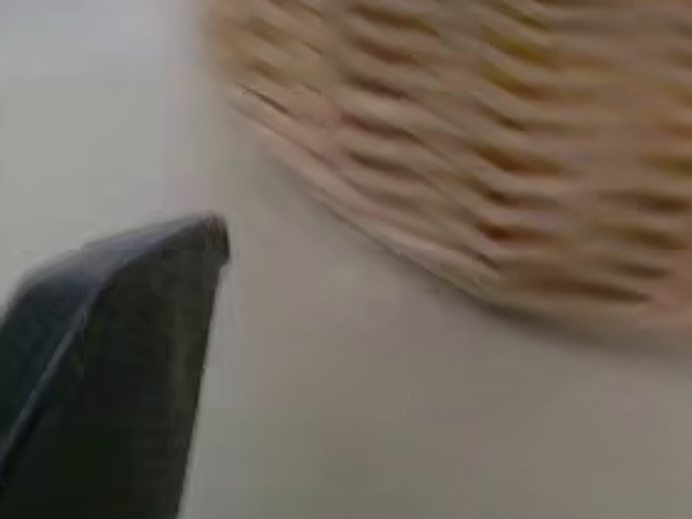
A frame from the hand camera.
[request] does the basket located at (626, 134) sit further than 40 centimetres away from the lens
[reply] No
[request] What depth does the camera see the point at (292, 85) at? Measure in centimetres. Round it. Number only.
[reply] 20
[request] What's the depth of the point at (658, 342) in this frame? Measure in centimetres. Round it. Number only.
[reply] 19
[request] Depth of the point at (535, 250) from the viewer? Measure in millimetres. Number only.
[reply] 183
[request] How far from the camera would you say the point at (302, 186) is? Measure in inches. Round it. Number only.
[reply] 8
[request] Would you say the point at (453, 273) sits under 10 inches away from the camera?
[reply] Yes
